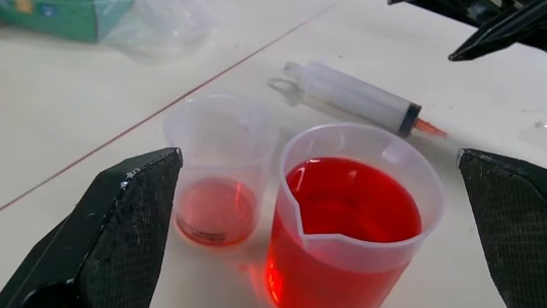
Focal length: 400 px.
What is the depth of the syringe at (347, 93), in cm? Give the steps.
Real size ≈ 19.4 cm
Edges: (284, 67), (446, 135)
Size in the image = √((446 - 284)² + (135 - 67)²) = 176 px
Distance = focal length × real size / size in the image = 400 × 19.4 / 176 = 44.1 cm
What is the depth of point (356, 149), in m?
0.256
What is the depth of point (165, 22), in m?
0.483
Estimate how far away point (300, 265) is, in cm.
20.6
